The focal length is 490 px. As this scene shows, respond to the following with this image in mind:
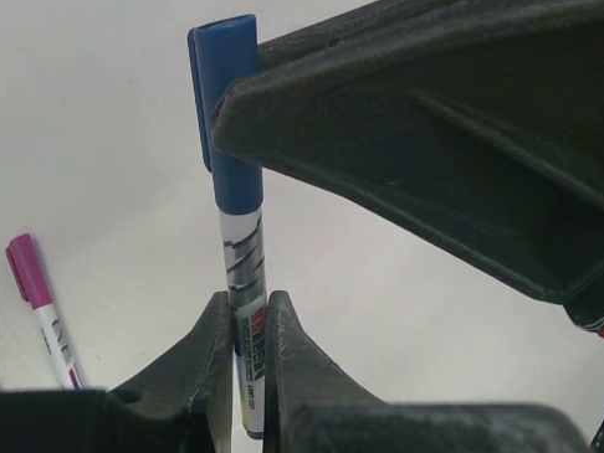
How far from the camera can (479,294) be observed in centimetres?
40.7

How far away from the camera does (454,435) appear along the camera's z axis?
3.4cm

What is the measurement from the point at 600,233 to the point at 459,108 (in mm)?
37

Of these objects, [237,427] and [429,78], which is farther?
[237,427]

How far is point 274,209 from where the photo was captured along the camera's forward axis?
34.3 centimetres

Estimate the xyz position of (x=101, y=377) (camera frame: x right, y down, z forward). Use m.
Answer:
(-0.112, 0.085, 0.264)

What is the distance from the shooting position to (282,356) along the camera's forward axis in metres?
0.097

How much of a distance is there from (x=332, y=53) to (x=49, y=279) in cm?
24.3

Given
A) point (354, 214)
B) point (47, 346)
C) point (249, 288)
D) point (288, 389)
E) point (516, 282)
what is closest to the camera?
point (288, 389)

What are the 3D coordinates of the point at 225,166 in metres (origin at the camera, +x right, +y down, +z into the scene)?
(-0.016, -0.012, 0.100)

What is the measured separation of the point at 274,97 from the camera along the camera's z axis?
85mm

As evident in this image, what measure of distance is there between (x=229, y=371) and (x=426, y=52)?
0.259 feet

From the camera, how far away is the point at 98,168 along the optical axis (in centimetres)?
29.6

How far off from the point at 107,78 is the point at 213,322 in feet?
0.841

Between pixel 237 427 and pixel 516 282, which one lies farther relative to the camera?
pixel 237 427

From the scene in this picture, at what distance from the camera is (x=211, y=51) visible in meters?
0.086

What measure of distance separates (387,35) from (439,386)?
1.091ft

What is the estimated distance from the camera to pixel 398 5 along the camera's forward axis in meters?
0.087

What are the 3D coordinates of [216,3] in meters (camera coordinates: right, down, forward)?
(-0.067, -0.175, 0.372)

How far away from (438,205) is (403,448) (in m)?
0.071

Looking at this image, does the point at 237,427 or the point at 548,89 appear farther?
the point at 237,427

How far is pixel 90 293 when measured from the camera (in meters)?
0.274

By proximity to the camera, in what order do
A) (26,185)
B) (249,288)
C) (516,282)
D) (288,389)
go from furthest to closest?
(26,185) > (249,288) > (516,282) > (288,389)
